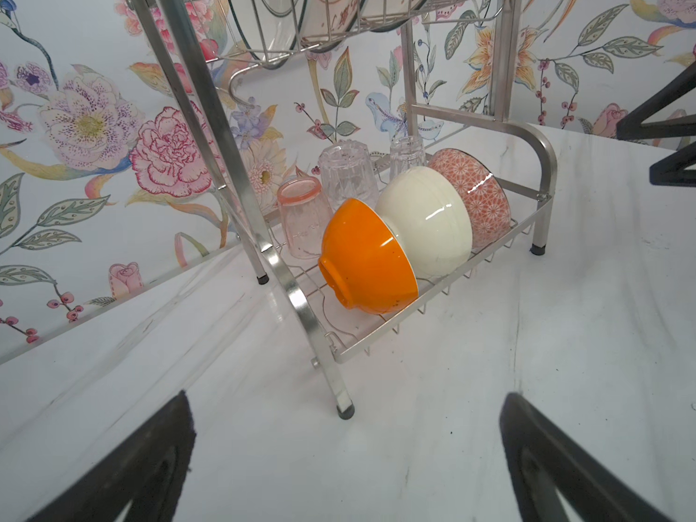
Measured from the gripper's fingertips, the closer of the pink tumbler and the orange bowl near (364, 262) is the orange bowl.
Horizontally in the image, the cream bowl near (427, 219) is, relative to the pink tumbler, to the right.
